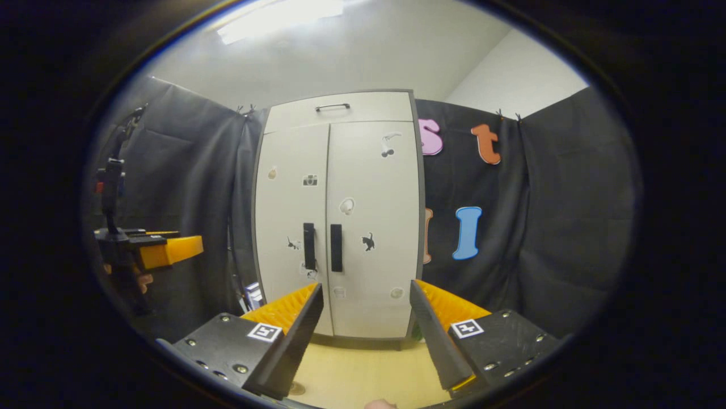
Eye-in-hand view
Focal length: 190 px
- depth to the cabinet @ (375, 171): 51 cm
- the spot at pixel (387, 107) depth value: 55 cm
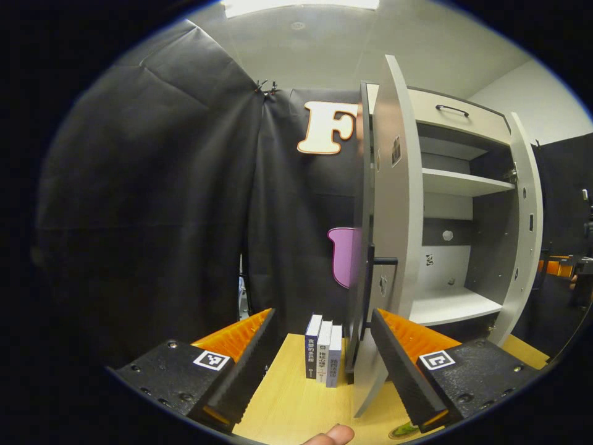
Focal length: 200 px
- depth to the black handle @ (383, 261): 20 cm
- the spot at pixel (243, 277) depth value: 78 cm
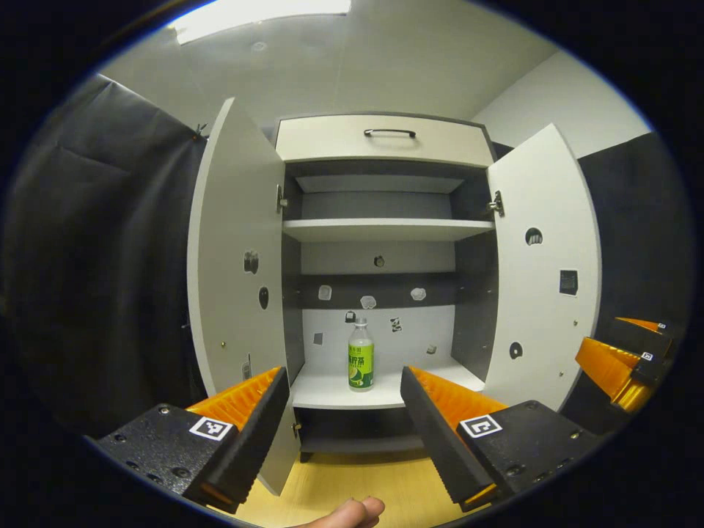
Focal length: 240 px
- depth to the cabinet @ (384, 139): 44 cm
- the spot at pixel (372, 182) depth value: 62 cm
